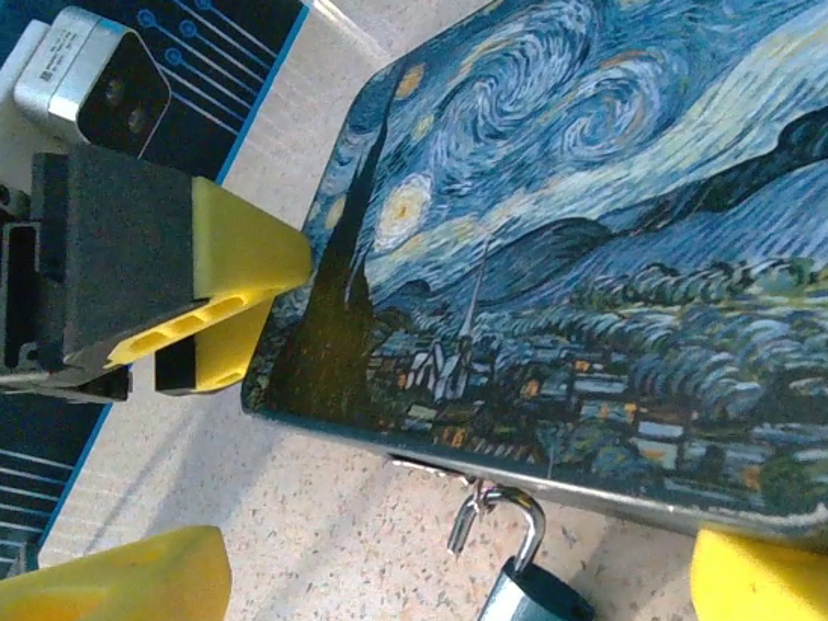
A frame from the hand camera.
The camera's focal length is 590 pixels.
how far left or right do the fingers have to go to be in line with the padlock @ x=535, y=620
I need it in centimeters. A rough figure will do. Right by 2 cm.
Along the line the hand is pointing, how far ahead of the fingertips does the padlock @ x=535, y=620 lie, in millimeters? About 30 mm.
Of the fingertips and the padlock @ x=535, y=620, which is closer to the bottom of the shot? The padlock @ x=535, y=620.
